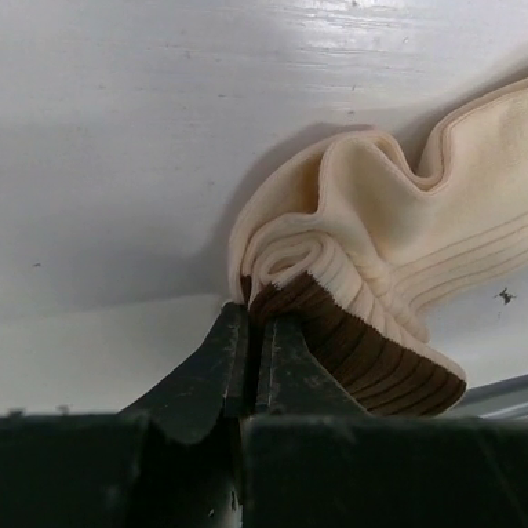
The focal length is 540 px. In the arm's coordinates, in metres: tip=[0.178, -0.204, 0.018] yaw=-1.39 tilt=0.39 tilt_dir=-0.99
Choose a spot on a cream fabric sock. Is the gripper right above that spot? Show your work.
Cream fabric sock: at (350, 240)
Spot straight below the gripper: (247, 284)
Gap right in the image ≈ 0.024 m
Gap up in the image ≈ 0.021 m
Image right, in the arm's axes = (cos(yaw), sin(yaw)) = (cos(-1.39), sin(-1.39)) = (0.180, -0.984)
Image up, in the arm's axes = (-sin(yaw), cos(yaw)) = (0.984, 0.180)
Move = gap right * image right + gap up * image up = 0.024 * (0.180, -0.984) + 0.021 * (0.984, 0.180) = (0.025, -0.020) m
New position = tip + move = (0.178, -0.204) + (0.025, -0.020) = (0.203, -0.224) m
Distance to move = sqrt(0.025^2 + (-0.020)^2) = 0.032 m
Lined up (within 0.02 m)? 0.032 >= 0.02, so no
